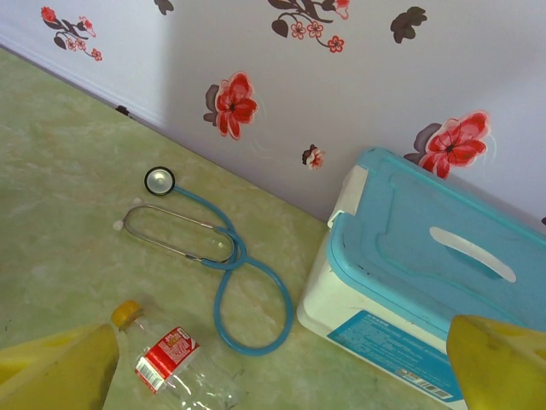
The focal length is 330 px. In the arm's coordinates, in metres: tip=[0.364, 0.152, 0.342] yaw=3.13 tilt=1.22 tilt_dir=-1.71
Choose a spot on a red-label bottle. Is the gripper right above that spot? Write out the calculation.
Red-label bottle: at (175, 363)
Going straight down, the gripper lands: below the picture
Offset right in the picture ≈ -0.017 m
Offset up in the picture ≈ 0.074 m
Picture right, in the arm's axes = (cos(yaw), sin(yaw)) = (cos(3.13), sin(3.13)) = (-1.000, 0.012)
Picture up, in the arm's axes = (-sin(yaw), cos(yaw)) = (-0.012, -1.000)
Move = offset right × picture right + offset up × picture up = -0.017 × (-1.000, 0.012) + 0.074 × (-0.012, -1.000) = (0.016, -0.074) m
Target = tip + move = (0.364, 0.152) + (0.016, -0.074) = (0.380, 0.078) m
Length of the move = √(0.016² + (-0.074)²) = 0.076 m
Lined up (within 0.02 m)? 0.076 ≥ 0.02, so no
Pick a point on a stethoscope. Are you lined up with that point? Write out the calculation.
Stethoscope: at (240, 248)
Going straight down, the gripper lands: below the picture
Offset right in the picture ≈ 0.049 m
Offset up in the picture ≈ 0.263 m
Picture right, in the arm's axes = (cos(yaw), sin(yaw)) = (cos(3.13), sin(3.13)) = (-1.000, 0.012)
Picture up, in the arm's axes = (-sin(yaw), cos(yaw)) = (-0.012, -1.000)
Move = offset right × picture right + offset up × picture up = 0.049 × (-1.000, 0.012) + 0.263 × (-0.012, -1.000) = (-0.052, -0.262) m
Target = tip + move = (0.364, 0.152) + (-0.052, -0.262) = (0.312, -0.110) m
Length of the move = √((-0.052)² + (-0.262)²) = 0.267 m
Lined up (within 0.02 m)? 0.267 ≥ 0.02, so no
